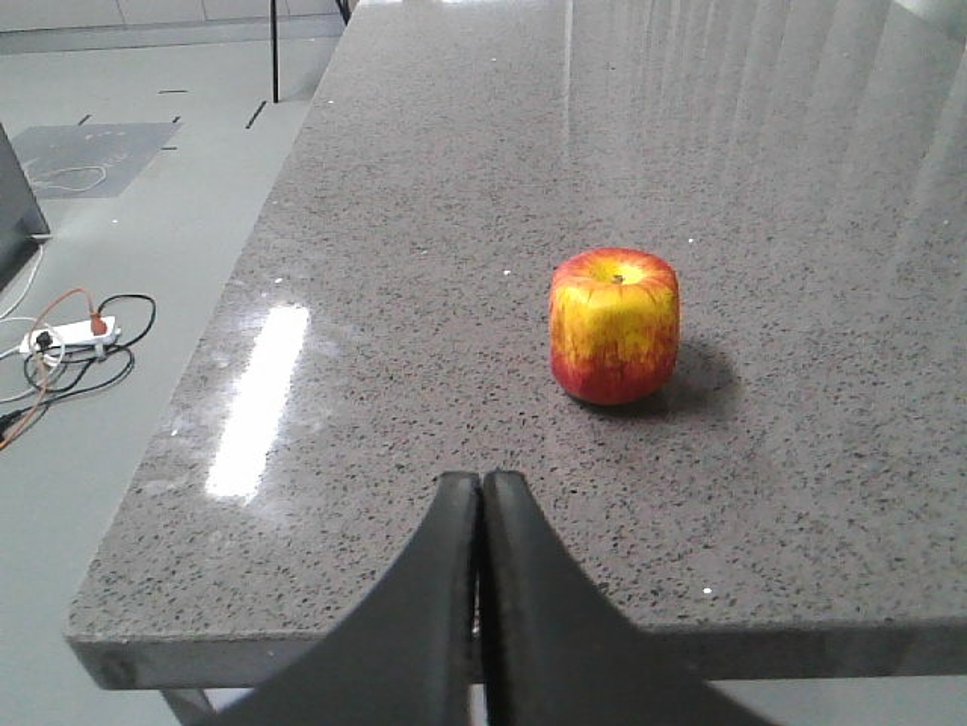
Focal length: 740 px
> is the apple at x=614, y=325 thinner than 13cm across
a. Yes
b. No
a.
